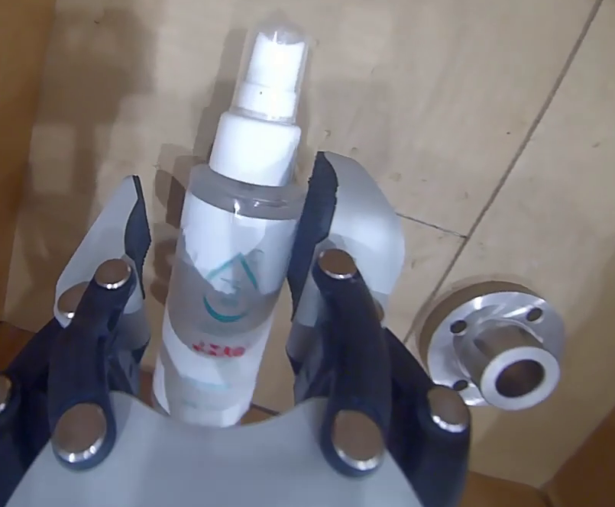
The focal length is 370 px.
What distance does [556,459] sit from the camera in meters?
0.250

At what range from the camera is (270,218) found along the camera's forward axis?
0.105 m

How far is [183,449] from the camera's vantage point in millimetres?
61

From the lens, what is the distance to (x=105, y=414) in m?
0.059

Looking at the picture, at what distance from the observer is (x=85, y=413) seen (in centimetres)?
5.8

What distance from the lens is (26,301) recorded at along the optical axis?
15.3 centimetres
